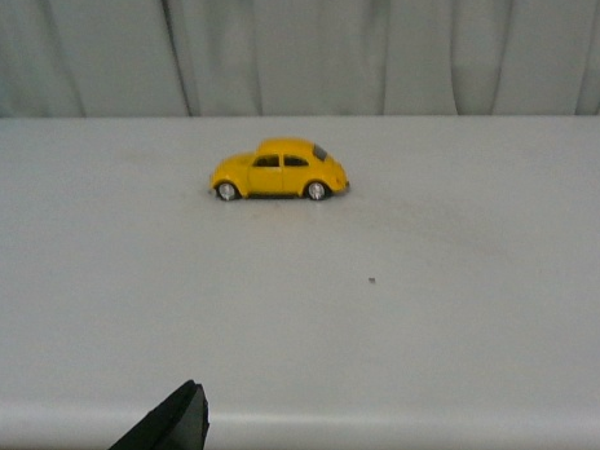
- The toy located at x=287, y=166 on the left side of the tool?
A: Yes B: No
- A
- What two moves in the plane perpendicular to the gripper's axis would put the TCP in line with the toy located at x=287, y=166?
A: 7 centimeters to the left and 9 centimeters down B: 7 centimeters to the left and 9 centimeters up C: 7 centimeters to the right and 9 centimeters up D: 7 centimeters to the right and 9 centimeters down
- A
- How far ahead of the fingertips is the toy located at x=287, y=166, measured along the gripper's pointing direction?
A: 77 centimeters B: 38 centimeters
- B
